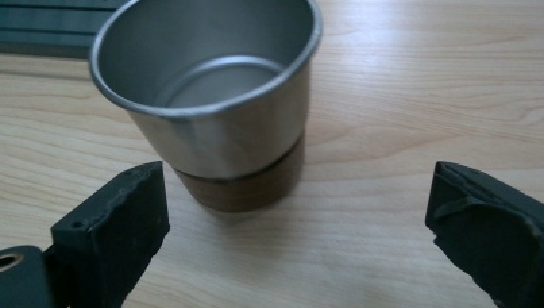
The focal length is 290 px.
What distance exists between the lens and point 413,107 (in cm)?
17.9

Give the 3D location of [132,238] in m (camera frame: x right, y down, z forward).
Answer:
(-0.034, 0.020, 0.071)

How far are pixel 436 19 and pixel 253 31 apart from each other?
0.17 m

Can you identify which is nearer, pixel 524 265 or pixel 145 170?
pixel 524 265

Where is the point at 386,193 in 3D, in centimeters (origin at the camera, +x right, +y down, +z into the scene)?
(5.9, 2.0, 15.0)

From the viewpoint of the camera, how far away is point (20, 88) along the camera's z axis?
8.93 inches

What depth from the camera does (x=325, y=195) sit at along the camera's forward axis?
0.15 metres

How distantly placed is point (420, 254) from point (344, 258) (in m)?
0.03

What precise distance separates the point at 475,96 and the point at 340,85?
8.2 cm

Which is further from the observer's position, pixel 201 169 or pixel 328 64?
pixel 328 64

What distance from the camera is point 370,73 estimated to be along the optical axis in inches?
7.85

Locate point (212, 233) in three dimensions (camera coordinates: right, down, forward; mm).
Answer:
(-30, 40, 147)

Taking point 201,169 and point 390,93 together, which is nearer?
point 201,169

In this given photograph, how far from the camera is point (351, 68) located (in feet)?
0.67

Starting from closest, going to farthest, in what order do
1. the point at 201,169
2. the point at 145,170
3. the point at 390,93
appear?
the point at 145,170, the point at 201,169, the point at 390,93

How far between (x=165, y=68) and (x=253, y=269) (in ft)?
0.33

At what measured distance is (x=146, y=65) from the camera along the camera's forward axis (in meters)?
0.12

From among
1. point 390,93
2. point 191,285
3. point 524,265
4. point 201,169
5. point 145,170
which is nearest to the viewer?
point 524,265

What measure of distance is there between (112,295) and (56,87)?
0.729 ft

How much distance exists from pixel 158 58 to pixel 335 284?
126 mm

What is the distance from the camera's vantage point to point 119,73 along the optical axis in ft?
0.36

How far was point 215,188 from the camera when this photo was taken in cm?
12.7

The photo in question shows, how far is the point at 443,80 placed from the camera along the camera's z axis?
19.0 cm
